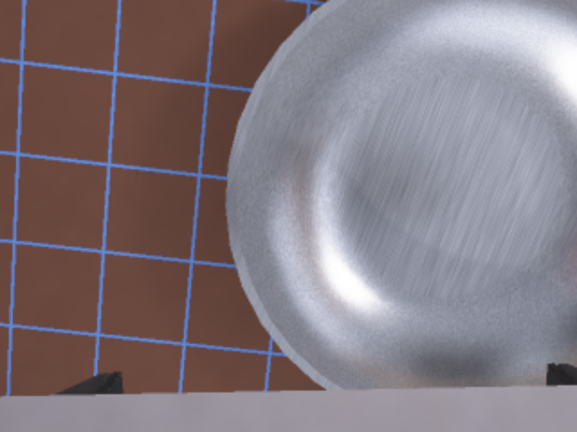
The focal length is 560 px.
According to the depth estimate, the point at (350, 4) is one hundred fifty-five millimetres from the camera.
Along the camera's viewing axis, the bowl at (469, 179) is one hundred eighty-eight millimetres out.
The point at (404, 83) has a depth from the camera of one hundred eighty-three millimetres.
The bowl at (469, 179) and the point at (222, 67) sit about ninety-two millimetres from each other.
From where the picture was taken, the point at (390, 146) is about one hundred eighty-eight millimetres away.
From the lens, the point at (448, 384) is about one hundred eighty-six millimetres away.
